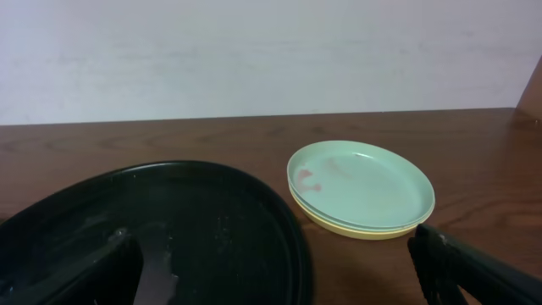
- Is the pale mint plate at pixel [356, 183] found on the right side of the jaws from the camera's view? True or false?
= true
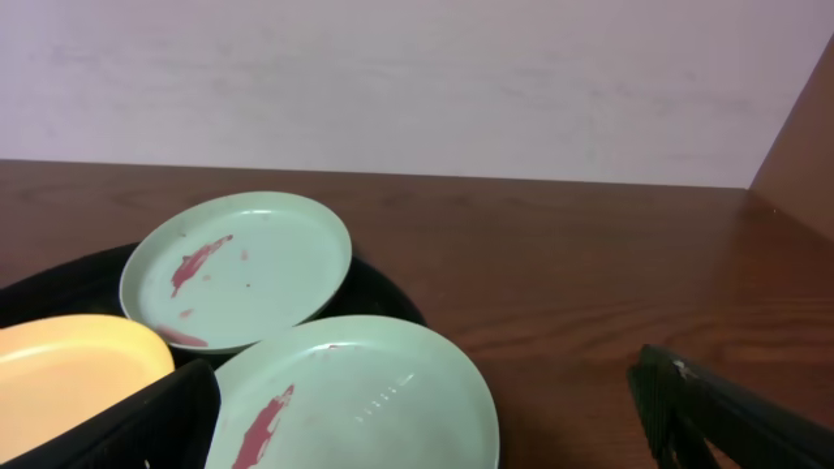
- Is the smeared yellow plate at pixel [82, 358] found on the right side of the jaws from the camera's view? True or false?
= false
